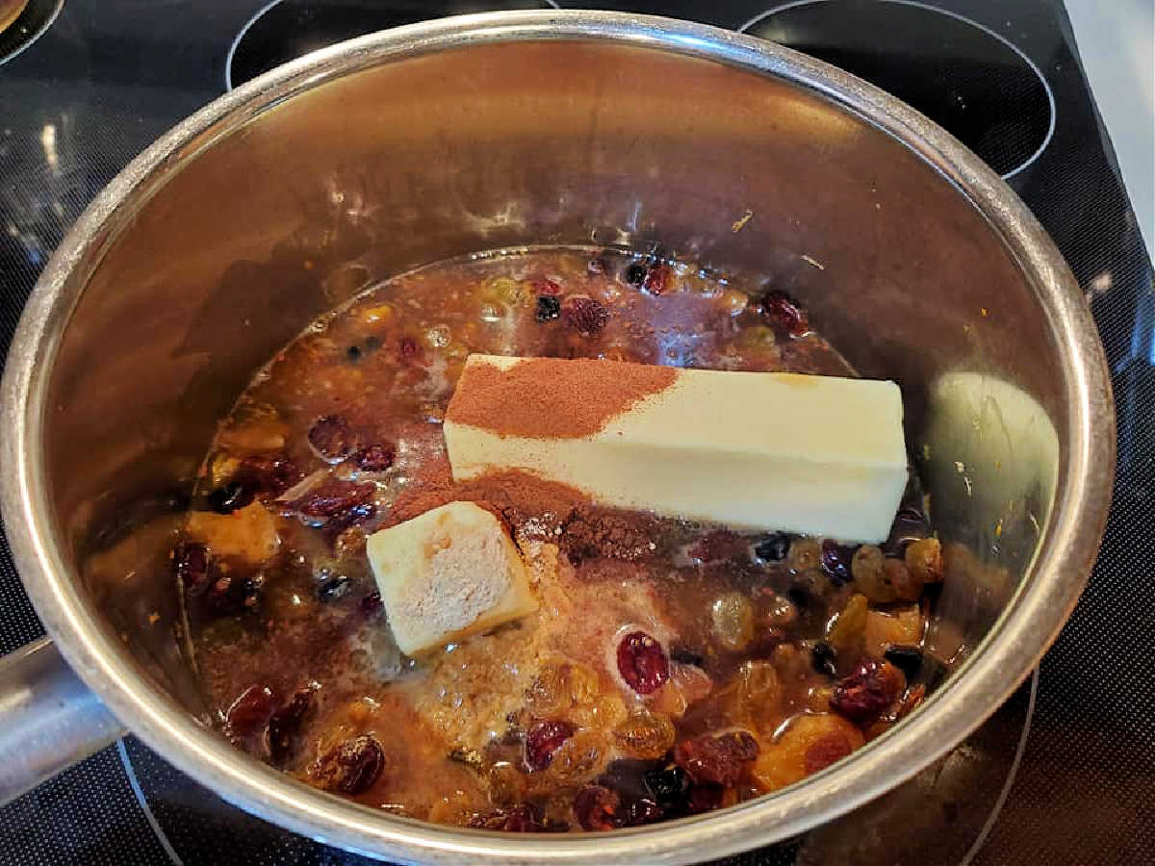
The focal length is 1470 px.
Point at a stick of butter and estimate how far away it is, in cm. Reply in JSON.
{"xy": [691, 441], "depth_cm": 36.4}
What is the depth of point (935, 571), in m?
0.369
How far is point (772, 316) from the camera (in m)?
0.423
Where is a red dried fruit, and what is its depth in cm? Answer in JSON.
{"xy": [716, 756], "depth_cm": 33.7}
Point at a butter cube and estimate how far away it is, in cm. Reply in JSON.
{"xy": [449, 576], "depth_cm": 34.9}
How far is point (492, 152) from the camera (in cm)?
41.3
